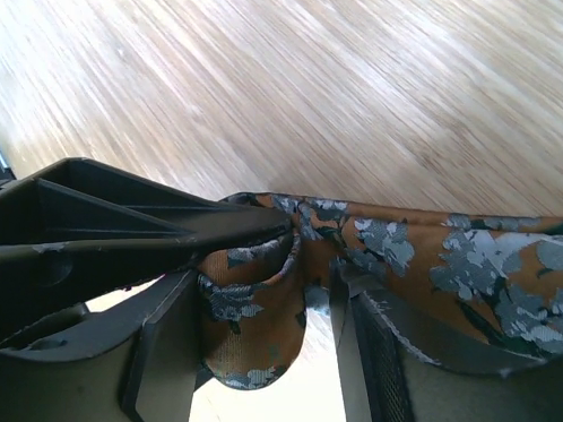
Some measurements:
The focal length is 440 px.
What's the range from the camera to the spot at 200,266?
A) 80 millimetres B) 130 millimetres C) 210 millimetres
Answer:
B
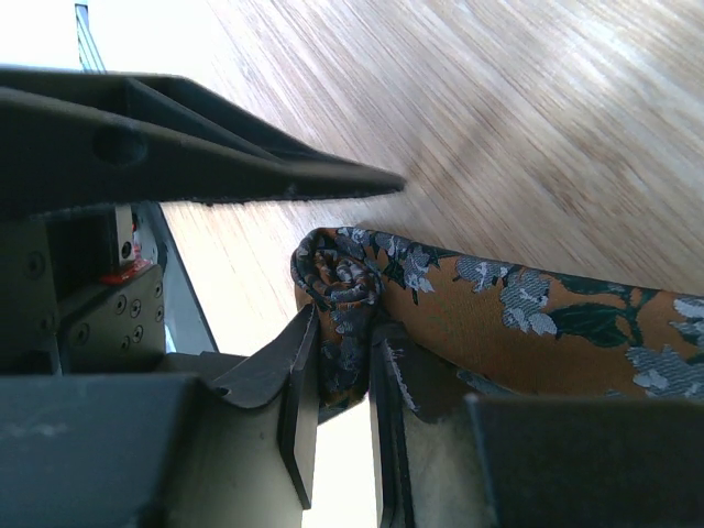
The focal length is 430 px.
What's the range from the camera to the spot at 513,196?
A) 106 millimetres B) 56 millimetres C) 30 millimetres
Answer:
A
